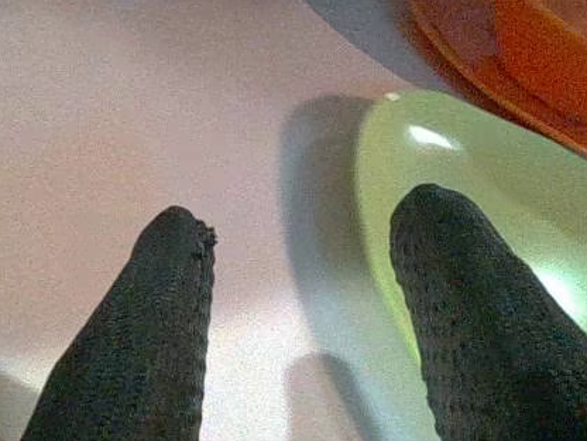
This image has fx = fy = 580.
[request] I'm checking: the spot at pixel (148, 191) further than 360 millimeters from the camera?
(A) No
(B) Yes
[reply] A
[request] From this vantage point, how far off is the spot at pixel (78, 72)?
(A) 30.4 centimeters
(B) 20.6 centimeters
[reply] B
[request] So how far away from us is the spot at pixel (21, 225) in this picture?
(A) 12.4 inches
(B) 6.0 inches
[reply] B
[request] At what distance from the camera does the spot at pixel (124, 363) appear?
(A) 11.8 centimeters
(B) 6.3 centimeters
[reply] B
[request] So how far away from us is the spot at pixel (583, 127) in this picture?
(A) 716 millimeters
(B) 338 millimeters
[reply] B
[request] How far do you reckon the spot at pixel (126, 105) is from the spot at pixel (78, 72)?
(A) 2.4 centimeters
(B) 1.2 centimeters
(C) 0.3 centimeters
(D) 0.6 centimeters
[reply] A
